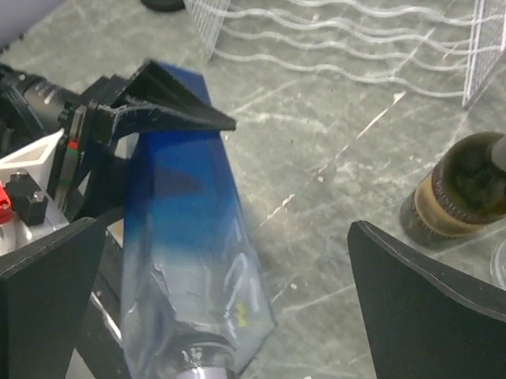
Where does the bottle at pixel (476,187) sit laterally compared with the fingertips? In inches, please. 7.9 inches right
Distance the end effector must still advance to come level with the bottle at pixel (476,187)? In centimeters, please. 13.6 centimeters
